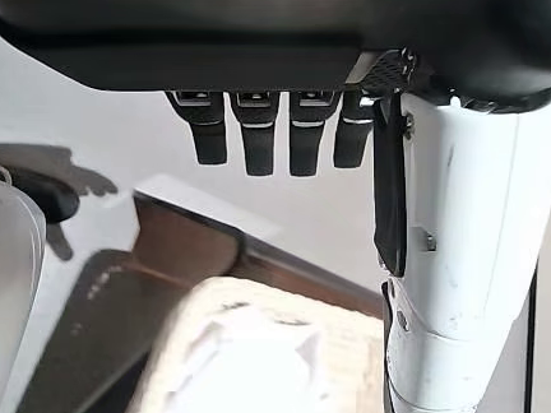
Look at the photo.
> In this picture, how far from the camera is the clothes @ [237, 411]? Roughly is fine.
Roughly 37 cm
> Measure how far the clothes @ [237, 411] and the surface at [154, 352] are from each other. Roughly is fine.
Roughly 11 cm
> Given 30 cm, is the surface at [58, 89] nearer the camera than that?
No
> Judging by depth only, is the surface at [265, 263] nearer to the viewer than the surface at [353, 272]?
Yes
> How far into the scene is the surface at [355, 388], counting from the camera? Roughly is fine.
Roughly 51 cm
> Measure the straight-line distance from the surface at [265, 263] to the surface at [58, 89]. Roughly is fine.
Roughly 45 cm
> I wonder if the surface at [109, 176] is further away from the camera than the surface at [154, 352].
Yes
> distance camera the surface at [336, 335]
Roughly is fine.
Roughly 43 cm
